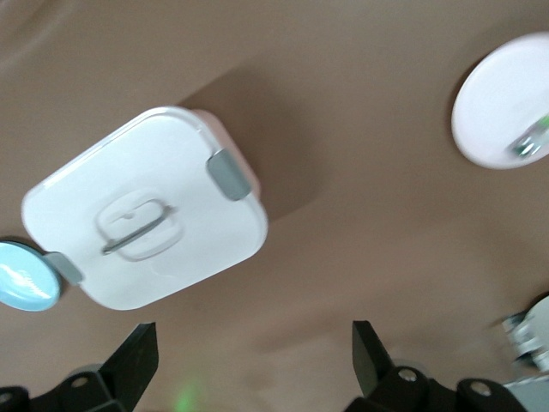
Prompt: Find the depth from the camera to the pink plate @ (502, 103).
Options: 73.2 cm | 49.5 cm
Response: 49.5 cm

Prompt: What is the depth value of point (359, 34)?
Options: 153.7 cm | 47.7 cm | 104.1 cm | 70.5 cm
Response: 47.7 cm

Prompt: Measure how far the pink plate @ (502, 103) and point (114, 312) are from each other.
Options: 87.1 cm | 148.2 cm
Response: 87.1 cm

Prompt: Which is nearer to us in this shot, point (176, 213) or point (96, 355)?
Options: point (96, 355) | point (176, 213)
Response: point (176, 213)

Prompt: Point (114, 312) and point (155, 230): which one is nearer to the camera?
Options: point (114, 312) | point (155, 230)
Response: point (155, 230)

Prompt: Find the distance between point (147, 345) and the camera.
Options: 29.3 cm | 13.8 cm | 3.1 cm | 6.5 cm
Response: 13.8 cm

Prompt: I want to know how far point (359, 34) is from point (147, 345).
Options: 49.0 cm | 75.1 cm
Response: 49.0 cm

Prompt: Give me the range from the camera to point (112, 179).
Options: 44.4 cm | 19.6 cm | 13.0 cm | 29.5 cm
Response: 44.4 cm

